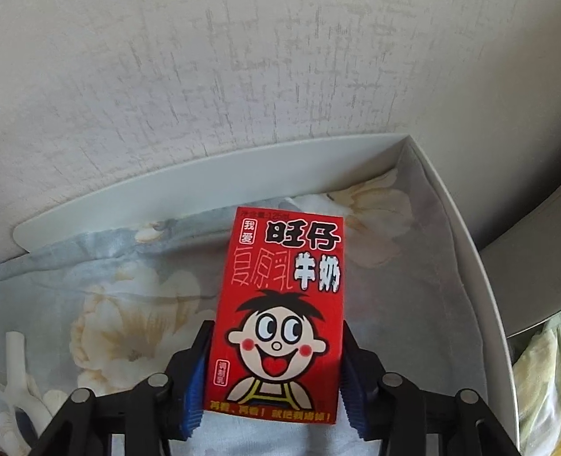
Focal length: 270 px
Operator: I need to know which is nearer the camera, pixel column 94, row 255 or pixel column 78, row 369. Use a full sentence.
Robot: Between pixel column 94, row 255 and pixel column 78, row 369, the one closer to the camera is pixel column 78, row 369.
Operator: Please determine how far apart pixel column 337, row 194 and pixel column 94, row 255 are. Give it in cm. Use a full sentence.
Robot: Pixel column 337, row 194 and pixel column 94, row 255 are 18.2 cm apart.
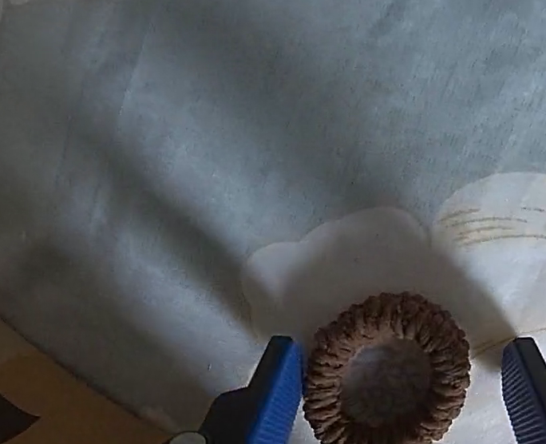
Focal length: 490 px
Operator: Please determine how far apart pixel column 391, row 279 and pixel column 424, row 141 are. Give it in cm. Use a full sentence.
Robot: Pixel column 391, row 279 and pixel column 424, row 141 are 3.6 cm apart.
